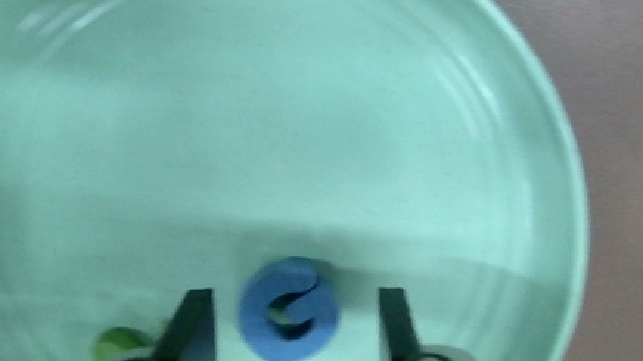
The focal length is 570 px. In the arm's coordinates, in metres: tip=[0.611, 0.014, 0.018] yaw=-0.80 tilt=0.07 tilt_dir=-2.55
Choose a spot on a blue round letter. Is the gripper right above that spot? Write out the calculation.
Blue round letter: at (291, 311)
Spot straight below the gripper: (297, 294)
Error right in the image ~ -0.002 m
Error up in the image ~ -0.006 m
Image right, in the arm's axes = (cos(yaw), sin(yaw)) = (cos(-0.80), sin(-0.80)) = (0.697, -0.717)
Image up, in the arm's axes = (-sin(yaw), cos(yaw)) = (0.717, 0.697)
Move = error right * image right + error up * image up = -0.002 * (0.697, -0.717) + (-0.006) * (0.717, 0.697) = (-0.006, -0.003) m
Target = tip + move = (0.611, 0.014) + (-0.006, -0.003) = (0.605, 0.011) m
Length of the move = sqrt((-0.006)**2 + (-0.003)**2) = 0.007 m
Lined up (within 0.02 m)? 0.007 < 0.02, so yes
